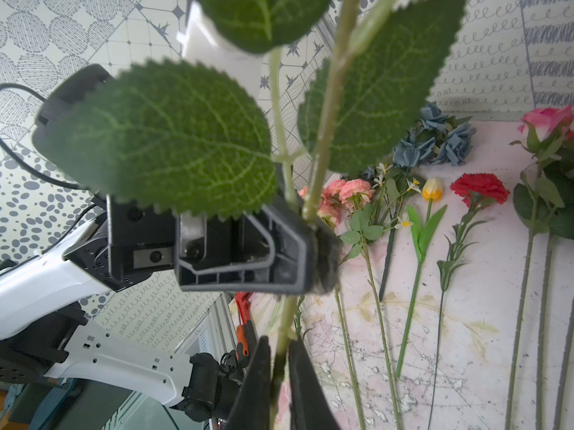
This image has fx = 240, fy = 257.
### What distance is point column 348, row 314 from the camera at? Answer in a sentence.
Point column 348, row 314 sits 18.3 inches from the camera.

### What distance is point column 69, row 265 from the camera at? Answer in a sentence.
Point column 69, row 265 sits 7.9 inches from the camera.

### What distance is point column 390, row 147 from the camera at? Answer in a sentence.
Point column 390, row 147 sits 2.8 inches from the camera.

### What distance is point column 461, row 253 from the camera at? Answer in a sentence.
Point column 461, row 253 sits 15.1 inches from the camera.

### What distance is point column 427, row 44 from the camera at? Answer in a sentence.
Point column 427, row 44 sits 2.4 inches from the camera.

